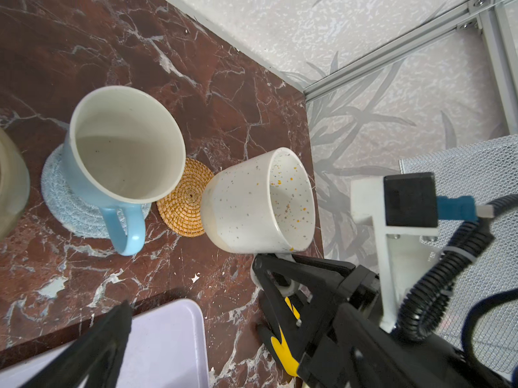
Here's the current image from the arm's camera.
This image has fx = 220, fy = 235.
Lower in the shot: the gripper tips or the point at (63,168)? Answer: In the shot, the gripper tips appear lower than the point at (63,168).
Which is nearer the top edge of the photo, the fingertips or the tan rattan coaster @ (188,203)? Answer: The tan rattan coaster @ (188,203) is nearer the top of the photo than the fingertips.
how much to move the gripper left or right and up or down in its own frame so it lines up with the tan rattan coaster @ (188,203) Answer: Move 59mm left and 65mm down.
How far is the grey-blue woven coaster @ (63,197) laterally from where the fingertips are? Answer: Looks like 162mm left.
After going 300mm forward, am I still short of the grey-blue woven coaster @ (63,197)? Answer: no
